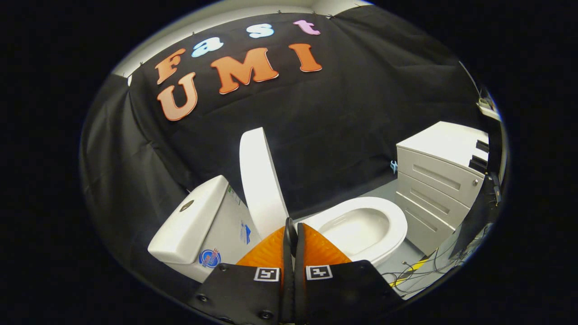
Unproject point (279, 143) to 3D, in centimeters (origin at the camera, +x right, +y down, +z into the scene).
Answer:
(-8.9, -18.3, 92.0)

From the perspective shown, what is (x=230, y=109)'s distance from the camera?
0.765 m

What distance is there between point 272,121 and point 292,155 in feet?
0.954

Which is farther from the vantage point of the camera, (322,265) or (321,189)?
(321,189)

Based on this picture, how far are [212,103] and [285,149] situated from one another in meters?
0.585

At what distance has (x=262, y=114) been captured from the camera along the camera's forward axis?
0.821 meters

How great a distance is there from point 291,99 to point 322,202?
3.067ft

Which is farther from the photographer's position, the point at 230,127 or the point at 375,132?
the point at 375,132

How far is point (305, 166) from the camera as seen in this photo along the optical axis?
40.14 inches

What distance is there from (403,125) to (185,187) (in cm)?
185.1

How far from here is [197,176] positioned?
93.2cm

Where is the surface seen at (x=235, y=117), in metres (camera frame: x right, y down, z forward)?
(-0.350, -0.354, 0.791)

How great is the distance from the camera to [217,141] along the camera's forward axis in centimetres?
83.9

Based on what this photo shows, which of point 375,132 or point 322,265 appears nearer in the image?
point 322,265

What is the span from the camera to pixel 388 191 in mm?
1037

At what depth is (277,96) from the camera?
79.5 centimetres

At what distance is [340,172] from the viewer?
1086 mm
